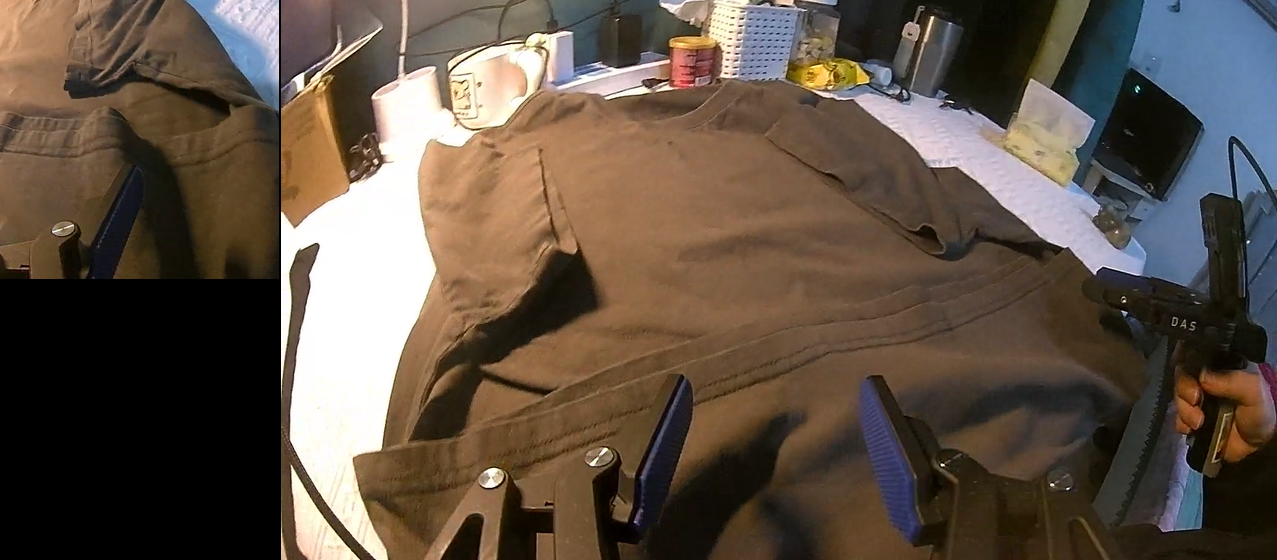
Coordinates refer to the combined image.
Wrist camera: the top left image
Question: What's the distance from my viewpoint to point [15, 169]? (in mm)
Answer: Its depth is about 206mm.

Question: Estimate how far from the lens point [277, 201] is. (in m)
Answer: Point [277, 201] sits about 0.120m away.

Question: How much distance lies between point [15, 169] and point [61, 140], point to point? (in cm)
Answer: Looks like 4.1cm.

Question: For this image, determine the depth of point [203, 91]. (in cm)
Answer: Depth: 18.3cm.

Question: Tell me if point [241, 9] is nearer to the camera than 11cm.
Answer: No.

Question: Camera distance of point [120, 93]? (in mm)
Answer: It's about 212mm away.

